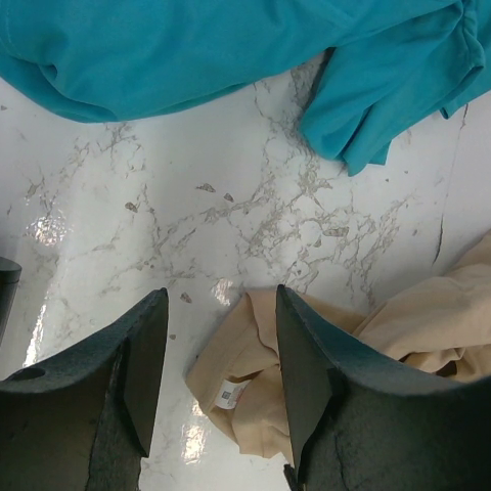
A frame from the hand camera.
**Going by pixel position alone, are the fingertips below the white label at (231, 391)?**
no

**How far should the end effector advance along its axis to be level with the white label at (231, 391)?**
3.2 centimeters

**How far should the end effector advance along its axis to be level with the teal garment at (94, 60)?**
17.6 centimeters

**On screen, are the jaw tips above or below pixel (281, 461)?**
above

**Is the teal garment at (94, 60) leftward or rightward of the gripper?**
left

